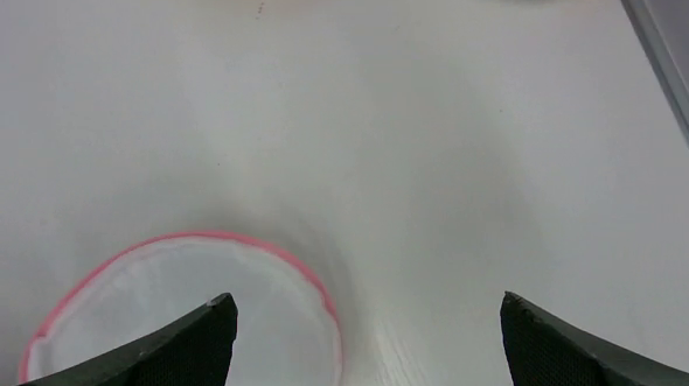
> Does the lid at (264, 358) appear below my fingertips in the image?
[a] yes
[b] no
a
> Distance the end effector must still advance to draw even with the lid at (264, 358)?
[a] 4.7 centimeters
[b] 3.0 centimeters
a
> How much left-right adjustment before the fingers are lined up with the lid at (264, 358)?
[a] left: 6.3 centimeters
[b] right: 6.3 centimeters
a
